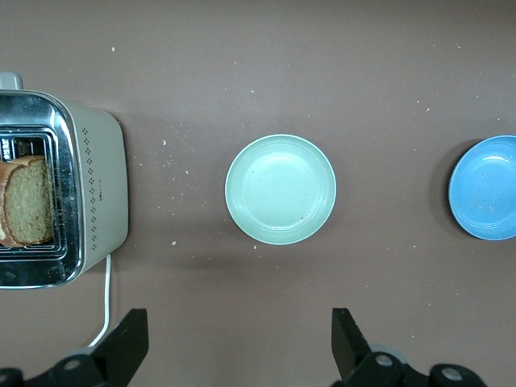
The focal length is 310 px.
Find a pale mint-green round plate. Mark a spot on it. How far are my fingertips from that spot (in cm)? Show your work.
Where the fingertips would meet: at (241, 314), depth ≈ 16.4 cm
Pale mint-green round plate: at (280, 181), depth ≈ 57.3 cm
Ahead = object depth − fingertip depth = 57.3 − 16.4 = 40.9 cm
Right of the fingertips ≈ 4.6 cm
Down from the fingertips ≈ -9.1 cm
Distance = √(ahead² + right² + down²) = √(40.9² + 4.6² + (-9.1)²) = 42.2 cm
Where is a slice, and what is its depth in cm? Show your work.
Location: (26, 191)
Edges: (26, 157), (26, 245)
Size in the image = 245 − 157 = 88 px
Actual size ≈ 10.5 cm
Distance from the camera = focal length × actual size / size in the image = 310 × 10.5 / 88 = 37.0 cm
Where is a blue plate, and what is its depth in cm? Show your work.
Location: (482, 183)
Edges: (482, 141), (482, 238)
Size in the image = 238 − 141 = 97 px
Actual size ≈ 18.2 cm
Distance from the camera = focal length × actual size / size in the image = 310 × 18.2 / 97 = 58.2 cm
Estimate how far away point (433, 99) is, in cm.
57.2
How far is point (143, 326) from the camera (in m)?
0.146
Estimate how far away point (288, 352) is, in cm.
62.6
